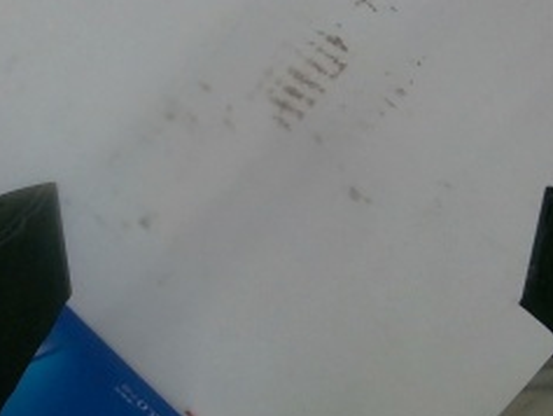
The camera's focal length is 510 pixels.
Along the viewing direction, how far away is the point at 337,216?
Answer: 13.4 in.
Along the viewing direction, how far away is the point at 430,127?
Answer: 13.4 in.
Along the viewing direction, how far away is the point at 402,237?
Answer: 13.4 in.
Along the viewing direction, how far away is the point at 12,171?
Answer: 13.8 in.
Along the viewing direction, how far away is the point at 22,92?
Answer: 13.8 in.
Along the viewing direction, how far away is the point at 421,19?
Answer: 13.5 in.
